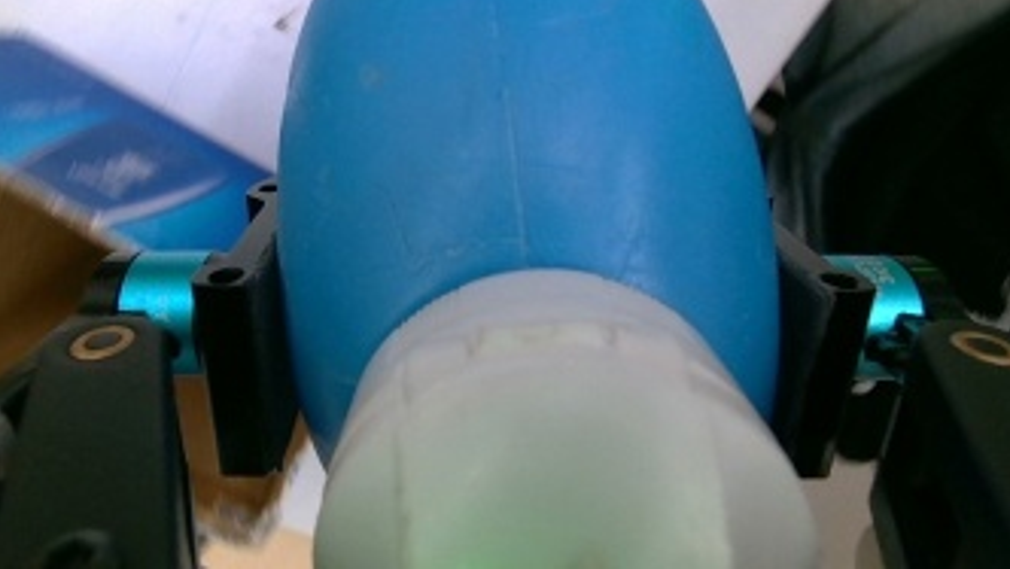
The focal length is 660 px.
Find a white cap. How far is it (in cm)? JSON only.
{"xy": [558, 442], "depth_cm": 5.2}
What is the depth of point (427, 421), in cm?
5.5
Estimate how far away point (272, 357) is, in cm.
8.6
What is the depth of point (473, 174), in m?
0.077
